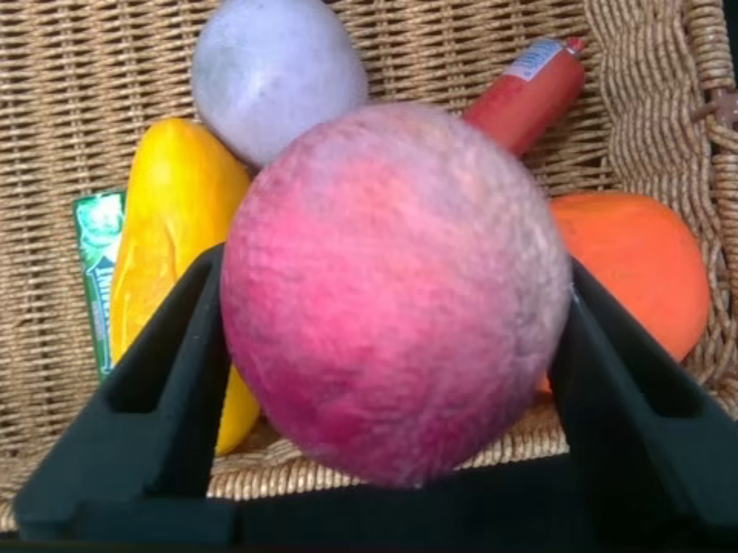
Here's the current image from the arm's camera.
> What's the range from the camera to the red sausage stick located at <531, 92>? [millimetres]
About 197 mm
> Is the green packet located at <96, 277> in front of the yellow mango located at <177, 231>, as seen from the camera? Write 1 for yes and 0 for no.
0
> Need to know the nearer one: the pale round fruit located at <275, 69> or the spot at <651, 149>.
The pale round fruit located at <275, 69>
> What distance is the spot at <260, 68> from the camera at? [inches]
About 6.6 in
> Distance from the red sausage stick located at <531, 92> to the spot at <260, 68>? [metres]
About 0.104 m
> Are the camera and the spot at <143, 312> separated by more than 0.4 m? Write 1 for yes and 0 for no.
0
